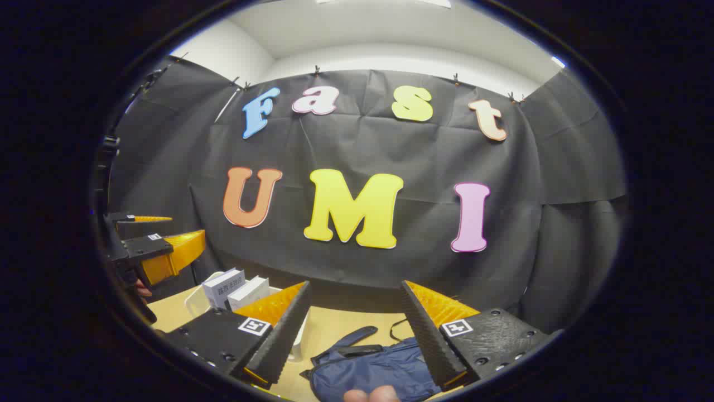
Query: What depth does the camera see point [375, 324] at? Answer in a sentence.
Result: Point [375, 324] sits about 0.648 meters away.
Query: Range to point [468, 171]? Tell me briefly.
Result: Depth: 0.641 meters.
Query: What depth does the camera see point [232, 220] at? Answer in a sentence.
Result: The depth is 0.760 meters.
